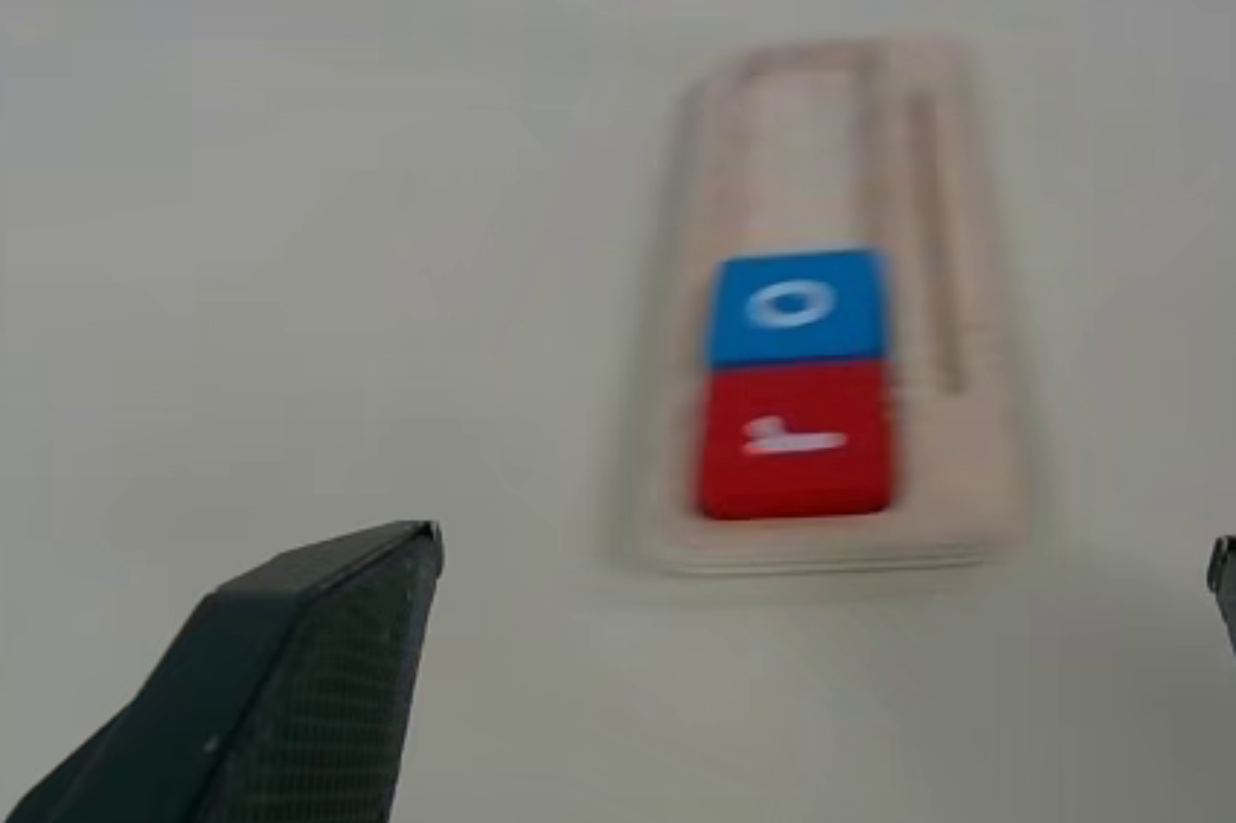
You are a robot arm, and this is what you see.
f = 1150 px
the blue block physical width = 31 mm
camera depth of the blue block = 206 mm
